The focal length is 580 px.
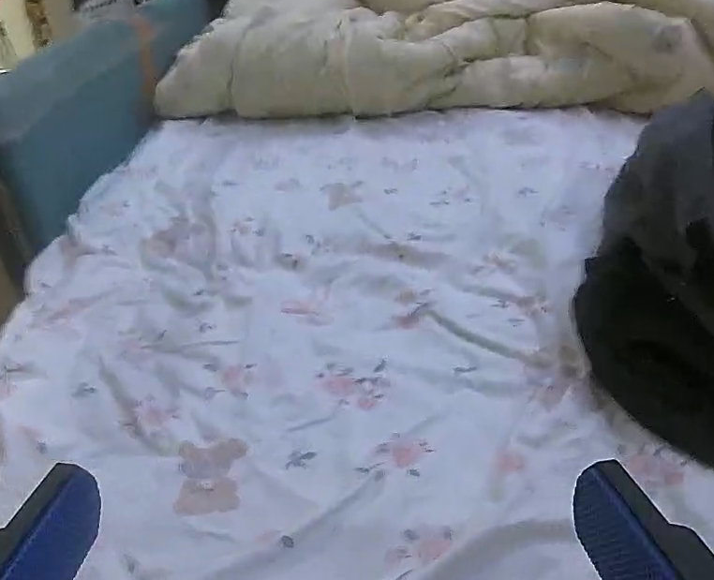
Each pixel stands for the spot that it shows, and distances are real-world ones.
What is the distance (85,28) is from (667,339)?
0.85 m

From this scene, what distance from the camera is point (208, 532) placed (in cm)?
32.4

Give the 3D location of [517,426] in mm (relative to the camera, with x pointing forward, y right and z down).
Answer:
(363, 107, 90)

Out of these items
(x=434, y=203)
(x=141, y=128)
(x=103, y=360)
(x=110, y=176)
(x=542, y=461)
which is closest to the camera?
(x=542, y=461)

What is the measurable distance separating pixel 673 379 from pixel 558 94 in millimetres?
558

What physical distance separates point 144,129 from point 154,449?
0.65m

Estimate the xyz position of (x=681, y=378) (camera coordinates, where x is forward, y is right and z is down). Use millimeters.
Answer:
(333, 215, 57)

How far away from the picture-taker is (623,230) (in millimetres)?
433

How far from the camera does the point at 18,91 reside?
0.53m

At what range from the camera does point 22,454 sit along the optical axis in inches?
14.29

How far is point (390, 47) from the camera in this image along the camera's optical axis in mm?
763

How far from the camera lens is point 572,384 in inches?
14.89

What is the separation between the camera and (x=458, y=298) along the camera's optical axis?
47.8 centimetres

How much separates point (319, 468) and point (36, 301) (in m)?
0.35

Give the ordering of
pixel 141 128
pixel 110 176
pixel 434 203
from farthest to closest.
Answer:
pixel 141 128 → pixel 110 176 → pixel 434 203

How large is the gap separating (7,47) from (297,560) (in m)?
3.60

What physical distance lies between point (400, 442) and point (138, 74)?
754mm

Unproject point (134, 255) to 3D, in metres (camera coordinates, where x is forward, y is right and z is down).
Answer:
(0.576, -0.235, -0.038)

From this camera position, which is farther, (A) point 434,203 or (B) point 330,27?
(B) point 330,27

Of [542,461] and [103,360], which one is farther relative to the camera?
[103,360]

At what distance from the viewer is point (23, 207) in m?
0.54

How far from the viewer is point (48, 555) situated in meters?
0.08

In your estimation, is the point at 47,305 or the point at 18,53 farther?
the point at 18,53
